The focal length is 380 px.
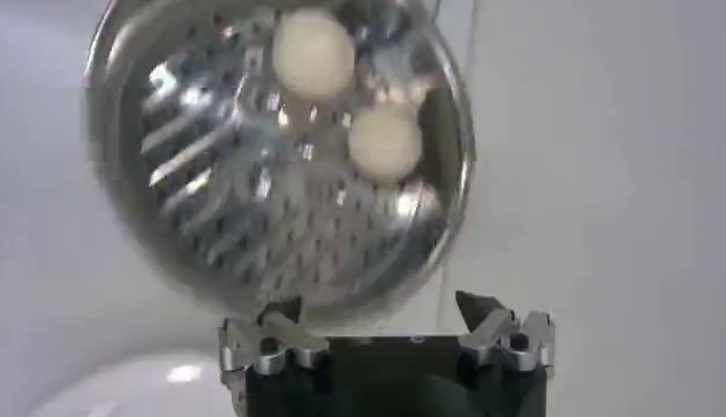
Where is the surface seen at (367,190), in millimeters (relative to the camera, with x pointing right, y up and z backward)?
(4, 17, -370)

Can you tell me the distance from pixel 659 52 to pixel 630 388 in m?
0.69

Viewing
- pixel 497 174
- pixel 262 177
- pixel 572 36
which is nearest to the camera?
pixel 262 177

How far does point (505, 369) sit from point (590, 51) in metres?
0.81

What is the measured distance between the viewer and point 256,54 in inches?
13.10

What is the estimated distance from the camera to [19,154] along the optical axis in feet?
1.21

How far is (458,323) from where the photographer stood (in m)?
0.55

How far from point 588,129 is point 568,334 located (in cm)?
38.1

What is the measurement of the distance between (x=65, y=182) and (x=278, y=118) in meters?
0.24

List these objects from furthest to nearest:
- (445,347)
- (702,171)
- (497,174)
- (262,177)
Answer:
(702,171) > (497,174) > (262,177) > (445,347)

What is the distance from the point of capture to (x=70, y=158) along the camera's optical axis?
0.39 metres

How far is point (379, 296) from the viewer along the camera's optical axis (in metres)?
0.30

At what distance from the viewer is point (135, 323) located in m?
0.40

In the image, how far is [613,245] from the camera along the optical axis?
70.7 cm

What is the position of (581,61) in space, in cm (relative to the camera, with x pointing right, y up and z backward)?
(42.0, 28.2, -71.8)

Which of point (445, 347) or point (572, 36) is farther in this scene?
point (572, 36)

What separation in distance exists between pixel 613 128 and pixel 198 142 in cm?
76.8

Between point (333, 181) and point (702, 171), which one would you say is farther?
point (702, 171)

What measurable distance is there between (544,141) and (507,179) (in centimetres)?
11.2

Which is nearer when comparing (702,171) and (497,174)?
(497,174)

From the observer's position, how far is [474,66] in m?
0.64

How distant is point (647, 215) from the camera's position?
0.75m

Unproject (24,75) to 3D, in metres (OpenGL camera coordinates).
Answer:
(-0.342, 0.134, -0.378)
